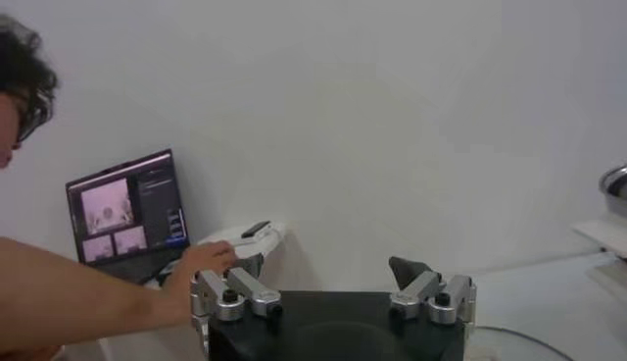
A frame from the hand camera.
pixel (37, 19)/pixel (597, 262) closer to camera: Pixel (597, 262).
pixel (506, 100)/pixel (142, 253) closer to camera: Pixel (506, 100).
pixel (456, 159)/pixel (180, 112) closer to camera: Pixel (456, 159).
viewer distance to pixel (309, 106): 27.4 in.
real distance pixel (506, 100) to pixel (597, 262): 13.5 in.
true distance pixel (142, 253) to pixel (37, 19): 26.2 in.
